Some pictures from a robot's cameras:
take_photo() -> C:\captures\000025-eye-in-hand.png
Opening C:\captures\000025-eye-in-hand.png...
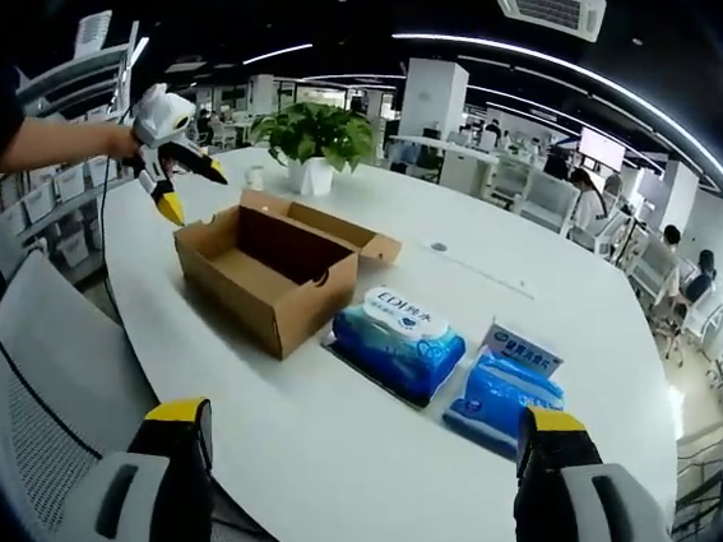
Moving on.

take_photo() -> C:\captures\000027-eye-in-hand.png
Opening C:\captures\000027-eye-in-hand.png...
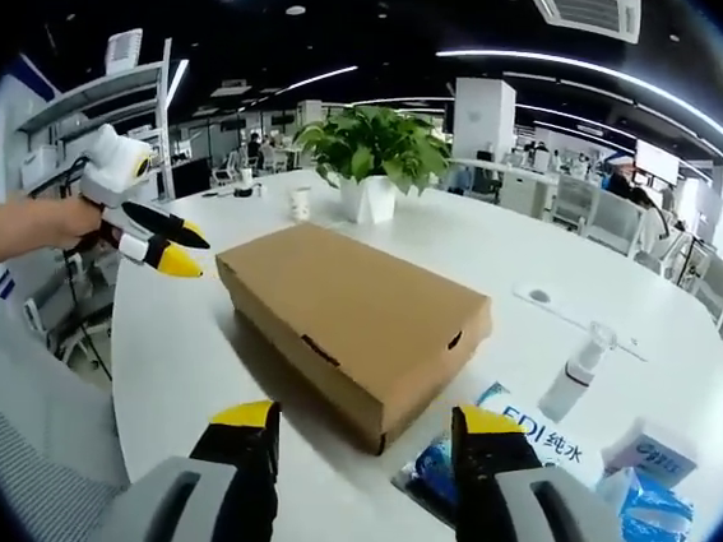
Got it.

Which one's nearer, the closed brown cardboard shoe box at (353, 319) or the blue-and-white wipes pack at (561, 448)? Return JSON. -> {"answer": "blue-and-white wipes pack"}
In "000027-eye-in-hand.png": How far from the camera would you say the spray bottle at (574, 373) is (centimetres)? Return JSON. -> {"answer_cm": 14.9}
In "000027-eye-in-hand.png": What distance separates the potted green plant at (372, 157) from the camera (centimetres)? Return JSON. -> {"answer_cm": 52.8}
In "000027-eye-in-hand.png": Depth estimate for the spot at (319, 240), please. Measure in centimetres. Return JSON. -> {"answer_cm": 34.1}
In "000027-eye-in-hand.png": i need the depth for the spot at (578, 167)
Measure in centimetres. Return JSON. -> {"answer_cm": 391.4}
